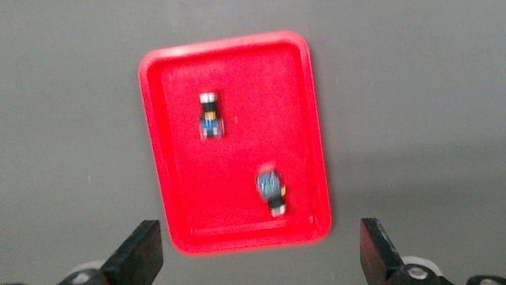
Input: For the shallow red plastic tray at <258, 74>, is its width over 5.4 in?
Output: Yes.
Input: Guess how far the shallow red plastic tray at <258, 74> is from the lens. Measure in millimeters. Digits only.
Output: 542
